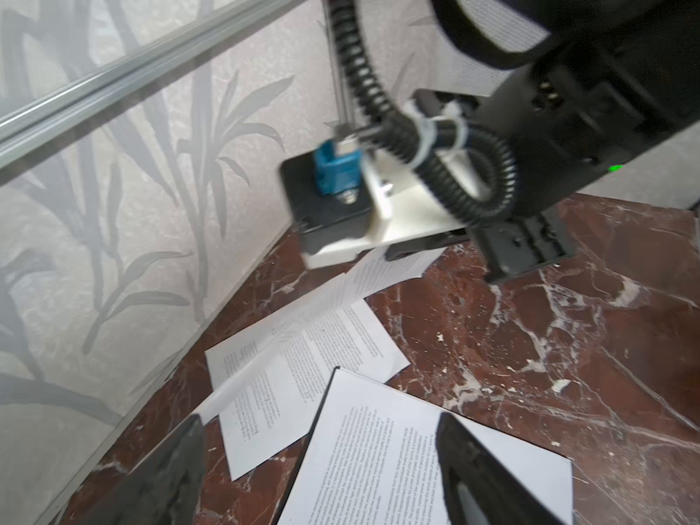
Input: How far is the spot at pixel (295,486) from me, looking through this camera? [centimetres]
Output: Looks like 38.1 cm.
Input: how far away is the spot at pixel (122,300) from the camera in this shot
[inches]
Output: I'd estimate 17.1 in.
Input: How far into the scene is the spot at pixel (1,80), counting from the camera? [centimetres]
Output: I'd estimate 26.9 cm.
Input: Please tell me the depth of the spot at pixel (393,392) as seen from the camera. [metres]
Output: I'd say 0.439 m.
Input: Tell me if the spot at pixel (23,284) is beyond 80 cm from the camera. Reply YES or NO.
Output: NO
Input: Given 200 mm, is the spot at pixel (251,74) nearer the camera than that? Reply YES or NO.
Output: NO
